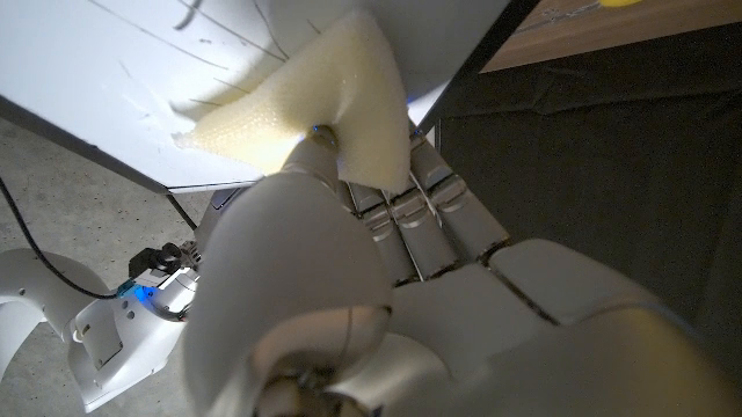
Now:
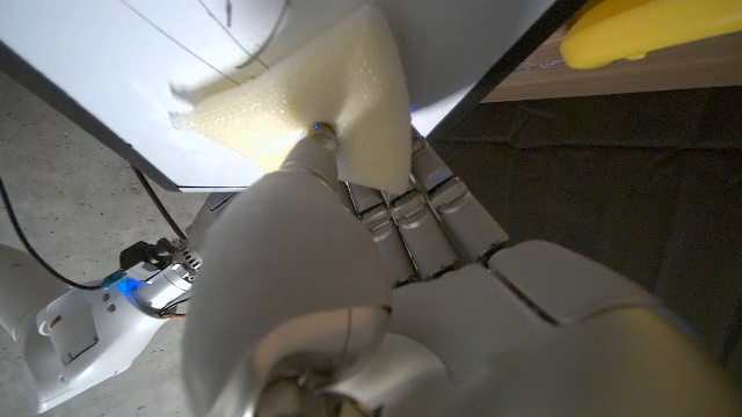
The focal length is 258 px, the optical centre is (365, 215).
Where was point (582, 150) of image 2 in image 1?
[620, 107]
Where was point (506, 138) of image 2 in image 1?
[529, 104]
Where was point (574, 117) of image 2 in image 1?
[608, 71]
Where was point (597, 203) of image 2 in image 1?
[640, 165]
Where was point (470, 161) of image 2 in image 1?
[490, 134]
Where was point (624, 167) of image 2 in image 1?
[672, 121]
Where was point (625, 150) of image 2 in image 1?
[673, 101]
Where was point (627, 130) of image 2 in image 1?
[675, 77]
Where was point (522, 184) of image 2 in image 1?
[550, 153]
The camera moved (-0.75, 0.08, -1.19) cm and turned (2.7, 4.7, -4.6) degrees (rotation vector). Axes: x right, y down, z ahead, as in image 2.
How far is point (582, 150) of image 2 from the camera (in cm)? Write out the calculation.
Same point in image 1: (620, 107)
Lens distortion: small, but non-square pixels can throw off triangulation
Estimated depth ≈ 51.1 cm
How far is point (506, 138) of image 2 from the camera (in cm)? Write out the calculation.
Same point in image 1: (529, 104)
Lens distortion: small, but non-square pixels can throw off triangulation
Estimated depth ≈ 65.2 cm
